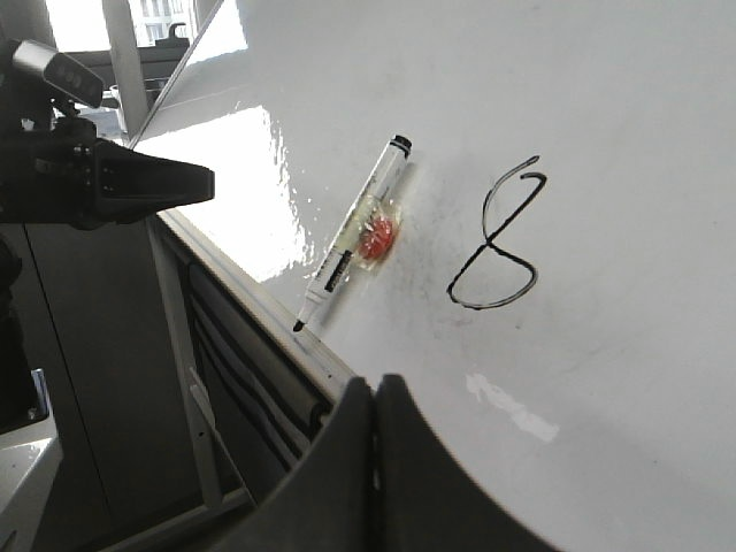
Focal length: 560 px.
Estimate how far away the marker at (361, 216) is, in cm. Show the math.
True span ~ 14.9 cm
Edge pixels: (296, 332), (405, 138)
Apparent span = sqrt((405 - 296)**2 + (332 - 138)**2) = 223 px
Depth = focal length * true span / apparent span = 560 * 14.9 / 223 = 37.4 cm
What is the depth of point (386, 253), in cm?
35.7
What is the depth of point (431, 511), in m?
0.067
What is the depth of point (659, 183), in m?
0.248
